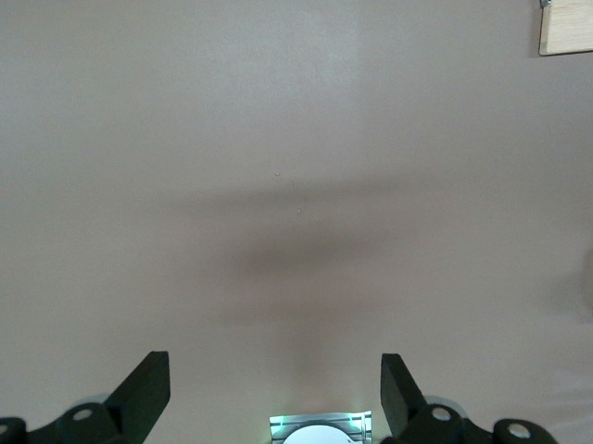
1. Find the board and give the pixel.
(564,28)
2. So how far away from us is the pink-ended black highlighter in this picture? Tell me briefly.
There isn't a pink-ended black highlighter in this view.
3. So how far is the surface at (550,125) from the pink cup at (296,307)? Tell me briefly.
I don't see the pink cup anywhere in the frame.
